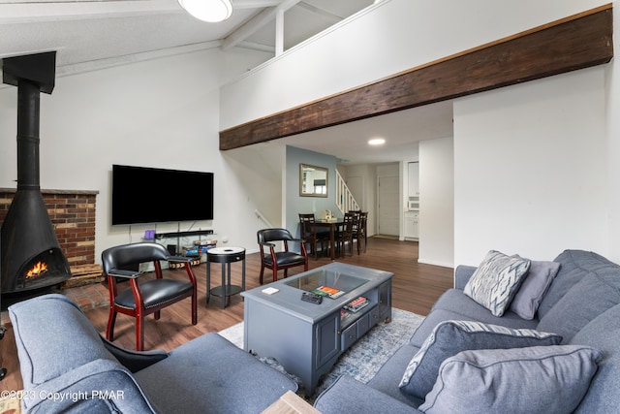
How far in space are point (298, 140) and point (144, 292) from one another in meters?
3.49

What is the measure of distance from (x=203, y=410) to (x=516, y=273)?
1926 mm

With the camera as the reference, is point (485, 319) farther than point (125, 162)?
No

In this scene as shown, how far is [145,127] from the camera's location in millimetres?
4316

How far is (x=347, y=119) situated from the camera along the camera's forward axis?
3.27m

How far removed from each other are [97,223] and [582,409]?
5000 mm

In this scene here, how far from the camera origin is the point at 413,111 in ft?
10.4

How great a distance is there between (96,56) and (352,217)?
5.04m

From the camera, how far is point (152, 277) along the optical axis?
13.1 feet

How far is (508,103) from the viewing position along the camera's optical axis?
2.37m

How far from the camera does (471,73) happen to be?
2414 millimetres

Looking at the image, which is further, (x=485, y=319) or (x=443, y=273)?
(x=443, y=273)

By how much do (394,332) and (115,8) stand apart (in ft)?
13.2

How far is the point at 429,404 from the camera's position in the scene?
77cm

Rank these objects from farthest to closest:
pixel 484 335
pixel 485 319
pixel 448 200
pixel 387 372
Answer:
pixel 448 200 → pixel 485 319 → pixel 387 372 → pixel 484 335

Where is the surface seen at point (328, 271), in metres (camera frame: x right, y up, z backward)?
(0.19, -0.65, -2.62)

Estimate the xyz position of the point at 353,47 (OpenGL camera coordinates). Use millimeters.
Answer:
(523, 1928, -3205)

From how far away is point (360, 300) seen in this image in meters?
2.23

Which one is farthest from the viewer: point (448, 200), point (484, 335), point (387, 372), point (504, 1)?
point (448, 200)

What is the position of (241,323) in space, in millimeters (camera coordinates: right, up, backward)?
(-650, -1106, -2512)

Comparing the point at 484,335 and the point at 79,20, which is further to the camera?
the point at 79,20

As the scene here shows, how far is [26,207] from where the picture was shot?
270 cm

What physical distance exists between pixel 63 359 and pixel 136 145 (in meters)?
4.43
